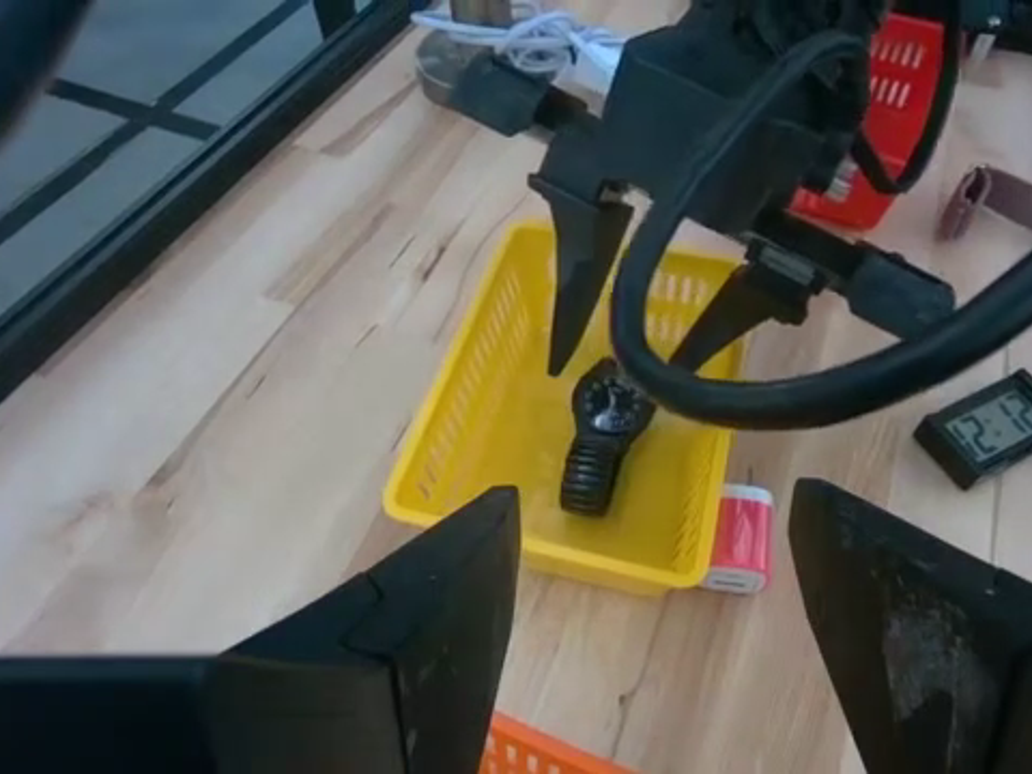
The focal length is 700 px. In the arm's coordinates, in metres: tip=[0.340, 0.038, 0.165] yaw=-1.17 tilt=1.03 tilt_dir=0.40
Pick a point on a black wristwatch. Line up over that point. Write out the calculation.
Black wristwatch: at (611, 407)
Where the gripper would land: (631, 756)
Gap right in the image ≈ -0.007 m
Gap up in the image ≈ 0.133 m
Image right, in the arm's axes = (cos(yaw), sin(yaw)) = (cos(-1.17), sin(-1.17)) = (0.390, -0.921)
Image up, in the arm's axes = (-sin(yaw), cos(yaw)) = (0.921, 0.390)
Move = gap right × image right + gap up × image up = -0.007 × (0.390, -0.921) + 0.133 × (0.921, 0.390) = (0.120, 0.058) m
Target = tip + move = (0.340, 0.038) + (0.120, 0.058) = (0.460, 0.096) m
Distance to move = √(0.120² + 0.058²) = 0.133 m
Already lined up (within 0.02 m)? 0.133 ≥ 0.02, so no
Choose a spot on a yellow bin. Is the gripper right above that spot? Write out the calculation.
Yellow bin: at (493, 428)
Where the gripper would land: (631, 756)
Gap right in the image ≈ -0.059 m
Gap up in the image ≈ 0.132 m
Image right, in the arm's axes = (cos(yaw), sin(yaw)) = (cos(-1.17), sin(-1.17)) = (0.390, -0.921)
Image up, in the arm's axes = (-sin(yaw), cos(yaw)) = (0.921, 0.390)
Move = gap right × image right + gap up × image up = -0.059 × (0.390, -0.921) + 0.132 × (0.921, 0.390) = (0.099, 0.106) m
Target = tip + move = (0.340, 0.038) + (0.099, 0.106) = (0.439, 0.144) m
Distance to move = √(0.099² + 0.106²) = 0.145 m
Lined up (within 0.02 m)? 0.145 ≥ 0.02, so no
